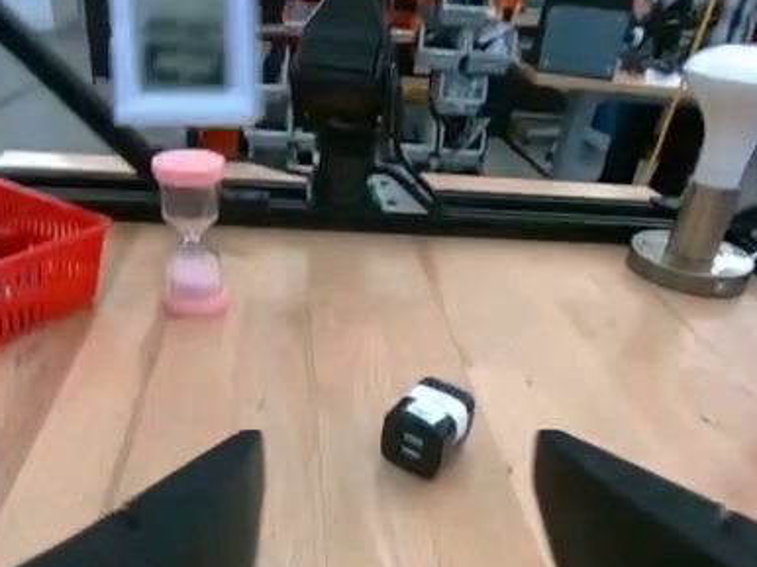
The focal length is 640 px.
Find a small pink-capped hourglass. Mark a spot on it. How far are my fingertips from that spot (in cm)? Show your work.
Where the fingertips would meet: pixel (399, 455), depth: about 10.9 cm
Small pink-capped hourglass: pixel (187, 169), depth: about 37.9 cm
Forward = object depth - fingertip depth = 37.9 - 10.9 = 27.0 cm
Right of the fingertips: about -10.0 cm
Down from the fingertips: about -12.4 cm
Distance = sqrt(forward^2 + right^2 + down^2) = sqrt(27.0^2 + (-10.0)^2 + (-12.4)^2) = 31.3 cm
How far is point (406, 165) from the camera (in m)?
0.58
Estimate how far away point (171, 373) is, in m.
0.37
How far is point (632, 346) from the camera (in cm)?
43.5
